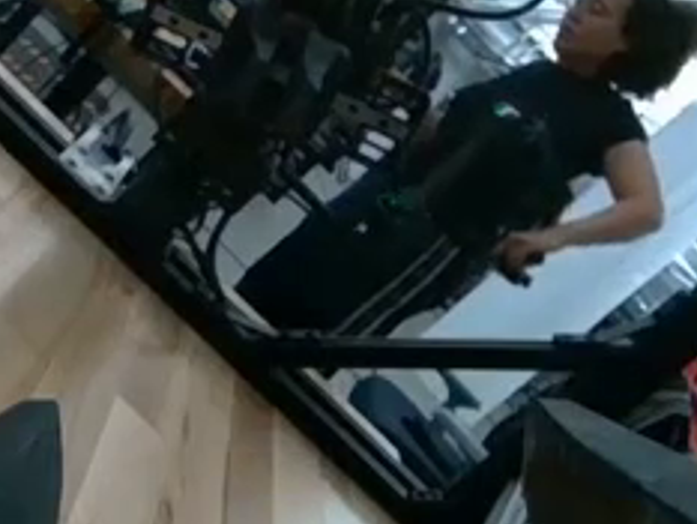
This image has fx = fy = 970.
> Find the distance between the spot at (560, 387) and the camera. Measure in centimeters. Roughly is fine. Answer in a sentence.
The z-distance from the camera to the spot at (560, 387) is 84 cm.
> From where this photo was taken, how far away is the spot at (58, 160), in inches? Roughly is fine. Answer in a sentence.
In camera coordinates, the spot at (58, 160) has a depth of 29 in.
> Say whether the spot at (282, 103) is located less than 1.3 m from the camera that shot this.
Yes.
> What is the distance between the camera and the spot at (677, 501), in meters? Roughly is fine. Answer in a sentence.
The spot at (677, 501) lies at roughly 0.08 m from the camera.
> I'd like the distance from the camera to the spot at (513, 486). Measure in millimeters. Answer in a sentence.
Looking through the camera, the spot at (513, 486) is about 828 mm away.
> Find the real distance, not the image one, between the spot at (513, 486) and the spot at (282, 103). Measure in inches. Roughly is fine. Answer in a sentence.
The vector from the spot at (513, 486) to the spot at (282, 103) has a length of 15 in.
